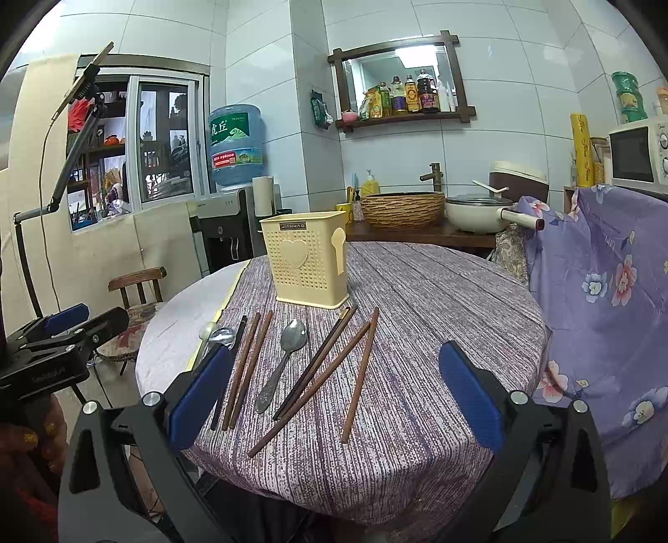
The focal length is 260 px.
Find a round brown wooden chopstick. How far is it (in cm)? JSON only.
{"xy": [353, 342], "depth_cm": 32.5}
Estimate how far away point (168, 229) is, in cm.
100.0
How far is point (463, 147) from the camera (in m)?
1.097
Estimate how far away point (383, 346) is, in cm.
31.4
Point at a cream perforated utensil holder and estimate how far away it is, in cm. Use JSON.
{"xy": [304, 244], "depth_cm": 40.8}
